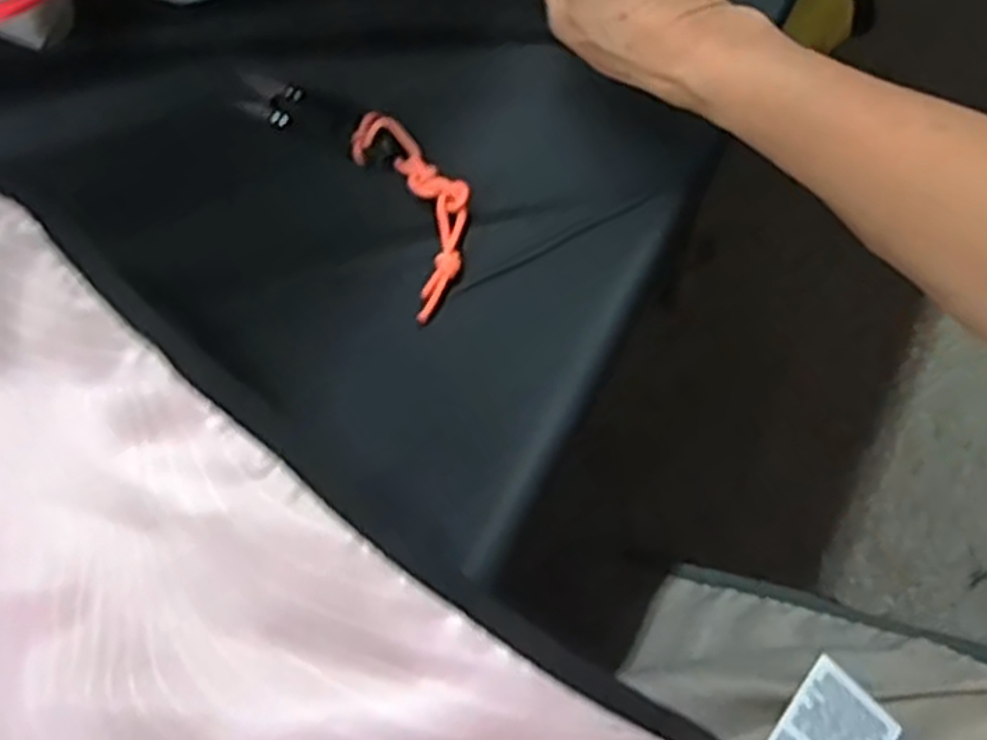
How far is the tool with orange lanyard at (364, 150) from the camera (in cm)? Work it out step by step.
Endpoints: (247, 76), (439, 311)
True size ≈ 14.8 cm
Size in pixels = √((439 - 247)² + (311 - 76)²) = 303 px
Focal length ≈ 920 px
Distance from the camera = focal length · true size / size in pixels = 920 · 14.8 / 303 = 44.9 cm
